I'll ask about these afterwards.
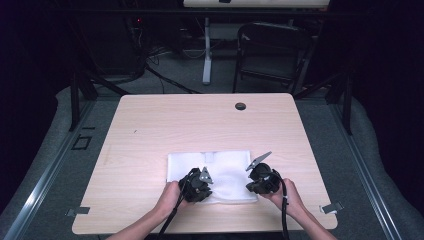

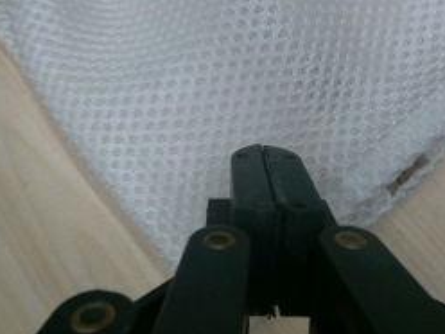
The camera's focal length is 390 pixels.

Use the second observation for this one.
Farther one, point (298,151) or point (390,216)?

point (390,216)

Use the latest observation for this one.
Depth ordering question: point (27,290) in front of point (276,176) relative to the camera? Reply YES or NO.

NO

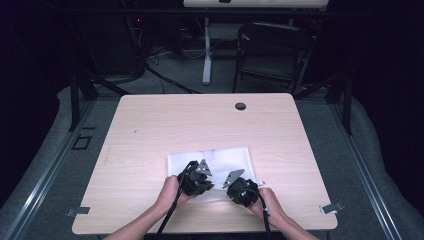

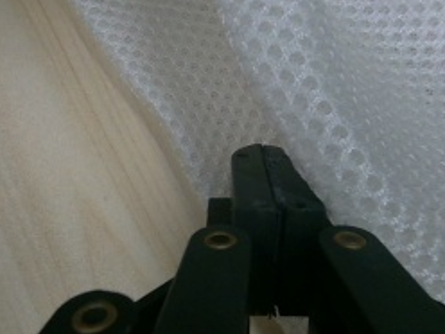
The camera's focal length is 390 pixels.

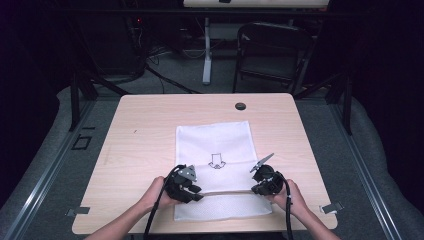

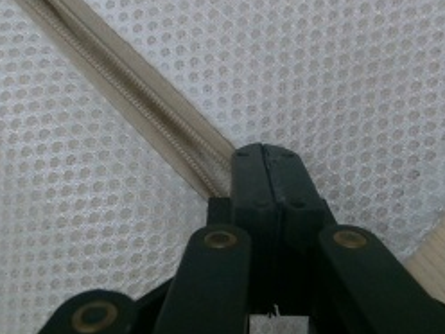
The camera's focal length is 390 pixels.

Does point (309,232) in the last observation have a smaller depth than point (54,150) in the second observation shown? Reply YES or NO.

YES

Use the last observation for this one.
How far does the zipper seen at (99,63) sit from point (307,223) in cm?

8.2

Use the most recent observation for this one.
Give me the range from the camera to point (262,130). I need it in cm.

9.9

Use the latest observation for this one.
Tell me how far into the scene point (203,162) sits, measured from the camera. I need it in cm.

9.7

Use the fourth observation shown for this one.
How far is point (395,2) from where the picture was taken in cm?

10.5

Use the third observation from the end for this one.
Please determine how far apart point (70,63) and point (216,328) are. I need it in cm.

9.5

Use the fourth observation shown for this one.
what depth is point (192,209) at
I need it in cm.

11.1

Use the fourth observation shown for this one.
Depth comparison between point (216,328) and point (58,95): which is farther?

point (58,95)

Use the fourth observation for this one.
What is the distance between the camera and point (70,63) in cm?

11.6

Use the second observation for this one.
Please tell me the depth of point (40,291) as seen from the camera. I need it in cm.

13.7

